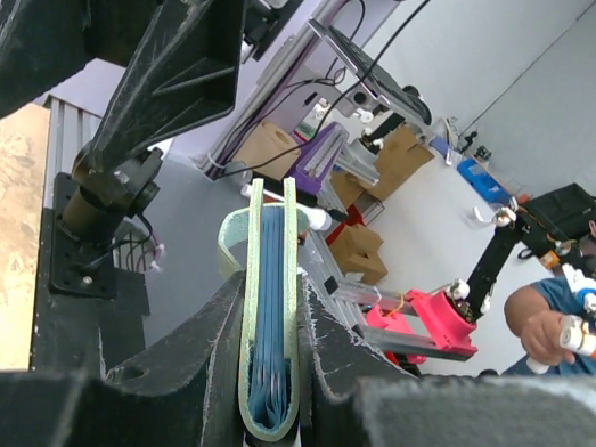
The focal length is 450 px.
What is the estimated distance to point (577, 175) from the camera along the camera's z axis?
257.0 centimetres

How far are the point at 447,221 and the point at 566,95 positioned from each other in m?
1.08

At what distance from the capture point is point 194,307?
0.58 meters

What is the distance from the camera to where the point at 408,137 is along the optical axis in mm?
2840

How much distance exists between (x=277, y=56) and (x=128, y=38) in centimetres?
58.0

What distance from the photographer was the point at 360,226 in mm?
2928

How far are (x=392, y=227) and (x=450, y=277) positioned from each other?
0.55m

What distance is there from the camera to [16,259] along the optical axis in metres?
0.47

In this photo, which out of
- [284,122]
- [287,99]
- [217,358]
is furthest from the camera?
[284,122]

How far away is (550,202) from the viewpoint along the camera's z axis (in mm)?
2518

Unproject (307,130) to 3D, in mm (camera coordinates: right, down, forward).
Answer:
(21, -211, 1003)

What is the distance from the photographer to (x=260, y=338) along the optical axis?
0.11 metres

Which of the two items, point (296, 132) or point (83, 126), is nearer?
point (83, 126)

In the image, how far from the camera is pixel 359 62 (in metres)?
0.65

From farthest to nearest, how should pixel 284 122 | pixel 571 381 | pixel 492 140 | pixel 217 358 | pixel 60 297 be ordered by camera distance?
pixel 492 140 → pixel 284 122 → pixel 60 297 → pixel 217 358 → pixel 571 381

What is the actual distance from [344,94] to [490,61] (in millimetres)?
2422

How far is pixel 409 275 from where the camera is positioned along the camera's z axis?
112.89 inches

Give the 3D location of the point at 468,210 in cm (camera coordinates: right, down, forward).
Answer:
(104.4, -8.1, 270.7)

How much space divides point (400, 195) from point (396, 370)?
3089 millimetres

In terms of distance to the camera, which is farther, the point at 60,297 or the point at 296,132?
the point at 296,132

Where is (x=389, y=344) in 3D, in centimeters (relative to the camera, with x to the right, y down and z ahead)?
(17.0, 22.5, 83.3)

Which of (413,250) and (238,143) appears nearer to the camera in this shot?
(238,143)

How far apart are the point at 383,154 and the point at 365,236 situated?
54.9 centimetres
